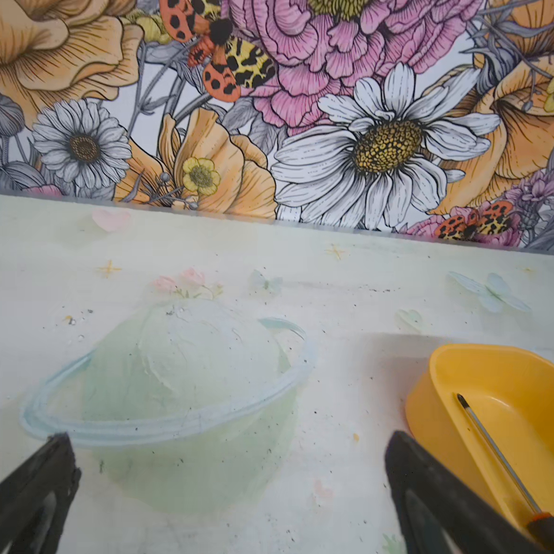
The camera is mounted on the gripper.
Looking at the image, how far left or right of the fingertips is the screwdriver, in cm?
My estimate is 24.5 cm right.

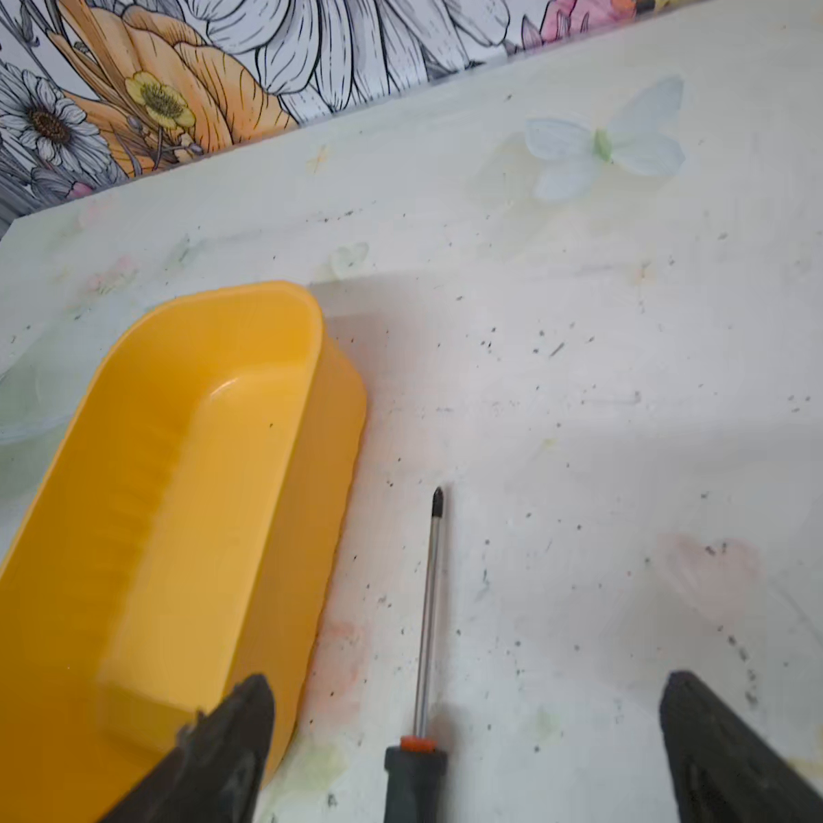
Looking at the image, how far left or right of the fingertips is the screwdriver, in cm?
My estimate is 2.0 cm left.

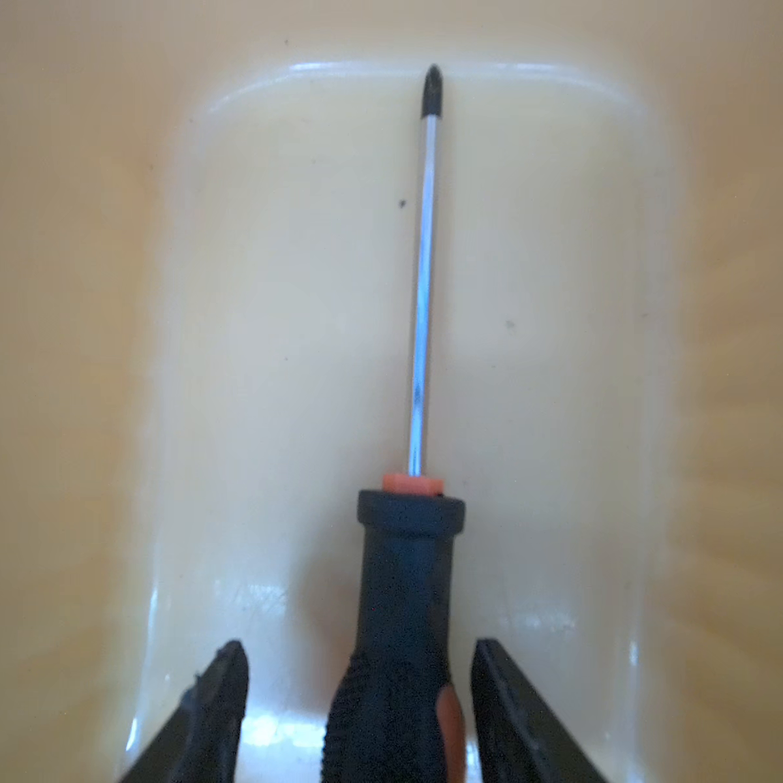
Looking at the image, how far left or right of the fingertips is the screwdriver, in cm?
My estimate is 0.8 cm right.

